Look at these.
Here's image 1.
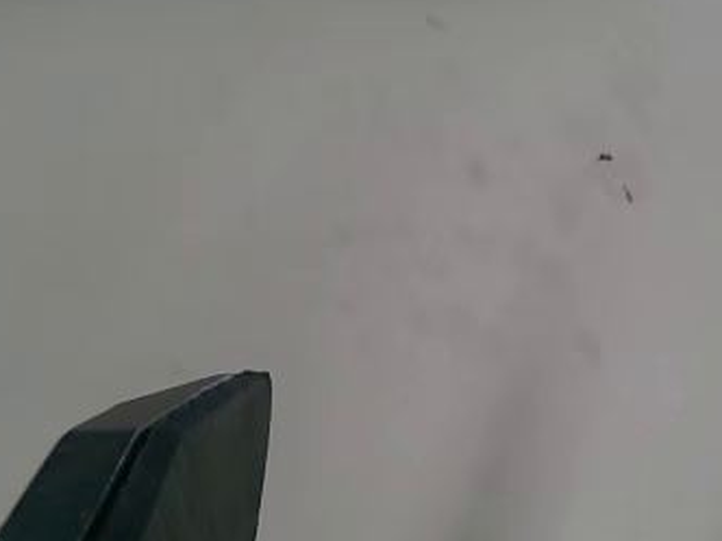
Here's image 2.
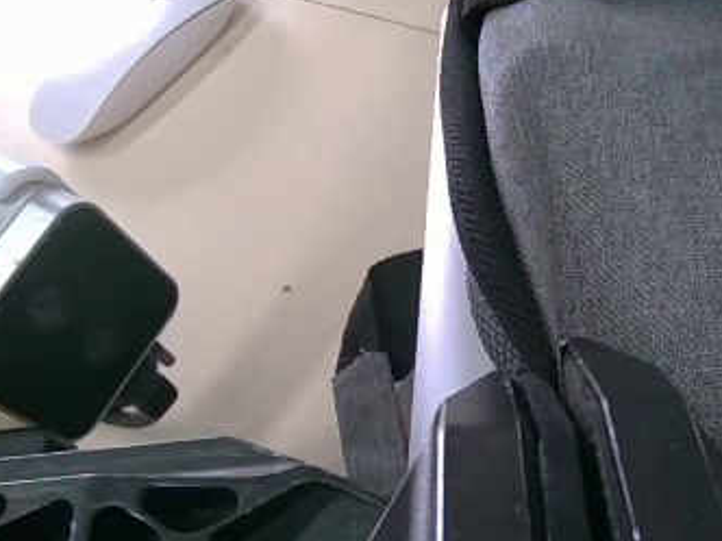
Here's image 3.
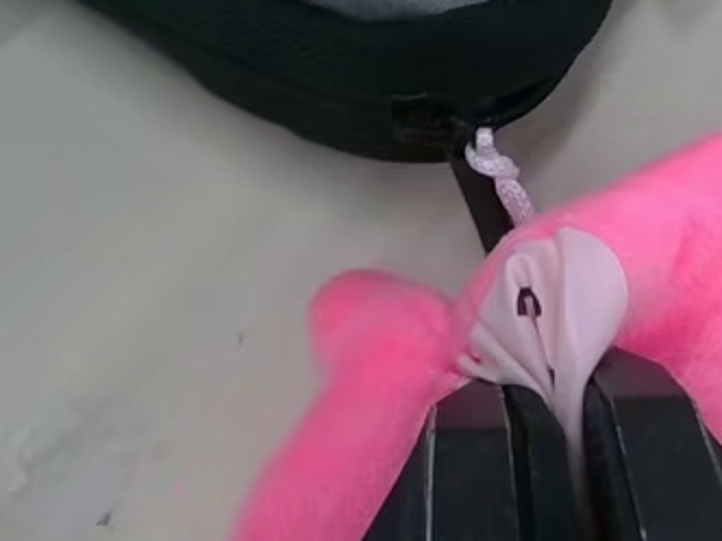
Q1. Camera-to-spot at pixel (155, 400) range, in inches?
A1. 5.8

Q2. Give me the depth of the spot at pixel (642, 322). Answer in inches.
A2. 3.6

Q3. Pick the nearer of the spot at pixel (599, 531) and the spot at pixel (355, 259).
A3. spot at pixel (599, 531)

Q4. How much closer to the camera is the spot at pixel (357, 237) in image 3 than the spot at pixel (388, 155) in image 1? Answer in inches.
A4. 1.7

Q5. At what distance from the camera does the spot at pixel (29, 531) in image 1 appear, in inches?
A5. 2.5

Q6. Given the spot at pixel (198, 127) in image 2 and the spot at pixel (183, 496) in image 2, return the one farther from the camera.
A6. spot at pixel (198, 127) in image 2

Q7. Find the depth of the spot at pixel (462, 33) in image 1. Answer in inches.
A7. 8.8

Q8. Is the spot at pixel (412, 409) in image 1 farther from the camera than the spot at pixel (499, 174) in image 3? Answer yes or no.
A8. yes

